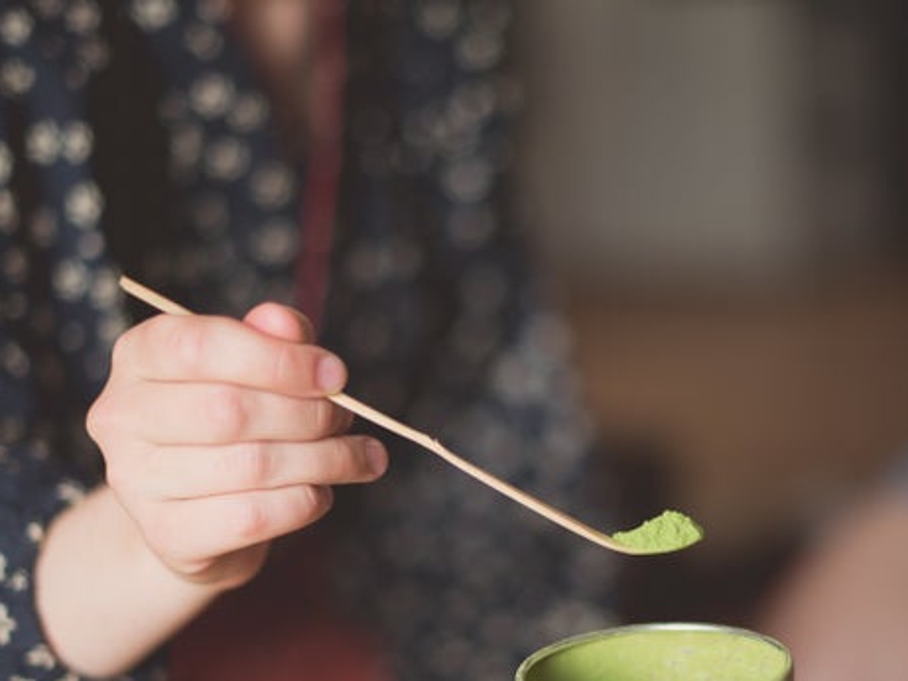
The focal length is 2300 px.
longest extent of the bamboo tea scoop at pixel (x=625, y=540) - 0.175 m
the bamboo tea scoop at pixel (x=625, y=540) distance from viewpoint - 0.644 m
